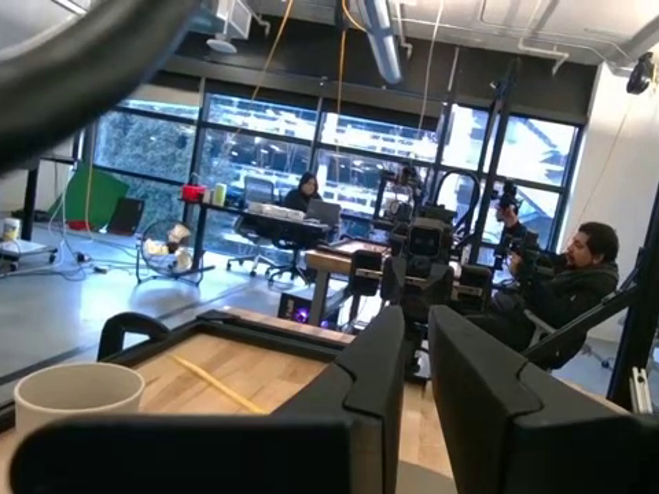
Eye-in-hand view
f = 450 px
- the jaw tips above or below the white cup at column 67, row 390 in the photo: above
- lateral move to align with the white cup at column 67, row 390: left 26 centimetres
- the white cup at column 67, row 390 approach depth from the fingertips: 20 centimetres
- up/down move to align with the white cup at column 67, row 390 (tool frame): down 17 centimetres
